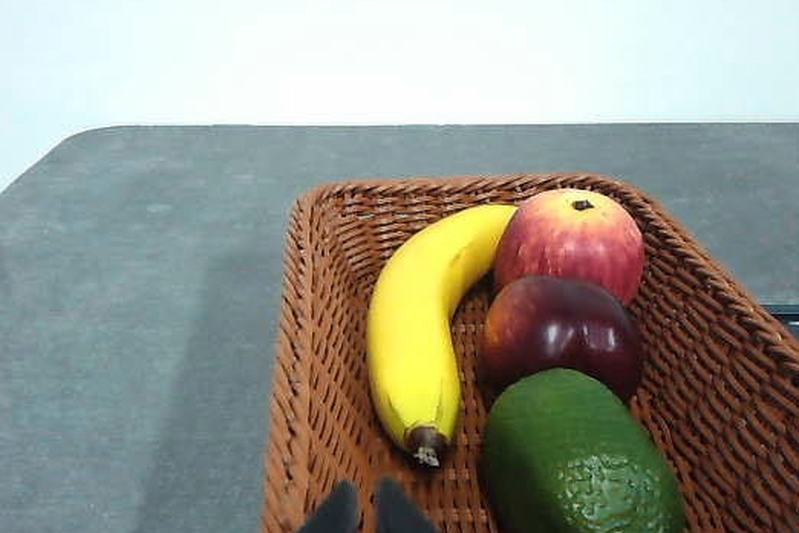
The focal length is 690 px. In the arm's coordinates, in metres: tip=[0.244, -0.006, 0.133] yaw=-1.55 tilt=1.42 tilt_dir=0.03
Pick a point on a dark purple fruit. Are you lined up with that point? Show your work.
Dark purple fruit: pixel (560, 330)
Where the gripper would land if lowered straight down: below the picture
Offset right in the picture ≈ 0.073 m
Offset up in the picture ≈ 0.143 m
Picture right, in the arm's axes = (cos(yaw), sin(yaw)) = (cos(-1.55), sin(-1.55)) = (0.021, -1.000)
Picture up, in the arm's axes = (-sin(yaw), cos(yaw)) = (1.000, 0.021)
Move = offset right · picture right + offset up · picture up = 0.073 · (0.021, -1.000) + 0.143 · (1.000, 0.021) = (0.145, -0.070) m
New position = tip + move = (0.244, -0.006) + (0.145, -0.070) = (0.389, -0.076) m
Distance to move = √(0.145² + (-0.070)²) = 0.161 m
Lined up (within 0.02 m)? 0.161 ≥ 0.02, so no
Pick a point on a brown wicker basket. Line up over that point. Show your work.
Brown wicker basket: pixel (309, 363)
Where the gripper would land if lowered straight down: below the picture
Offset right in the picture ≈ -0.023 m
Offset up in the picture ≈ 0.125 m
Picture right, in the arm's axes = (cos(yaw), sin(yaw)) = (cos(-1.55), sin(-1.55)) = (0.021, -1.000)
Picture up, in the arm's axes = (-sin(yaw), cos(yaw)) = (1.000, 0.021)
Move = offset right · picture right + offset up · picture up = -0.023 · (0.021, -1.000) + 0.125 · (1.000, 0.021) = (0.125, 0.026) m
New position = tip + move = (0.244, -0.006) + (0.125, 0.026) = (0.369, 0.020) m
Distance to move = √(0.125² + 0.026²) = 0.128 m
Lined up before the move (within 0.02 m)? 0.128 ≥ 0.02, so no
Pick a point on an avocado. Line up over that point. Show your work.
Avocado: pixel (580, 478)
Where the gripper would land if lowered straight down: below the picture
Offset right in the picture ≈ 0.063 m
Offset up in the picture ≈ 0.072 m
Picture right, in the arm's axes = (cos(yaw), sin(yaw)) = (cos(-1.55), sin(-1.55)) = (0.021, -1.000)
Picture up, in the arm's axes = (-sin(yaw), cos(yaw)) = (1.000, 0.021)
Move = offset right · picture right + offset up · picture up = 0.063 · (0.021, -1.000) + 0.072 · (1.000, 0.021) = (0.073, -0.061) m
New position = tip + move = (0.244, -0.006) + (0.073, -0.061) = (0.317, -0.067) m
Distance to move = √(0.073² + (-0.061)²) = 0.095 m
Lined up before the move (within 0.02 m)? 0.095 ≥ 0.02, so no
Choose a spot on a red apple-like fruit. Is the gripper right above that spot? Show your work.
Red apple-like fruit: pixel (571, 238)
Where the gripper would land if lowered straight down: below the picture
Offset right in the picture ≈ 0.090 m
Offset up in the picture ≈ 0.201 m
Picture right, in the arm's axes = (cos(yaw), sin(yaw)) = (cos(-1.55), sin(-1.55)) = (0.021, -1.000)
Picture up, in the arm's axes = (-sin(yaw), cos(yaw)) = (1.000, 0.021)
Move = offset right · picture right + offset up · picture up = 0.090 · (0.021, -1.000) + 0.201 · (1.000, 0.021) = (0.203, -0.086) m
New position = tip + move = (0.244, -0.006) + (0.203, -0.086) = (0.447, -0.092) m
Distance to move = √(0.203² + (-0.086)²) = 0.220 m
Lined up (within 0.02 m)? 0.220 ≥ 0.02, so no
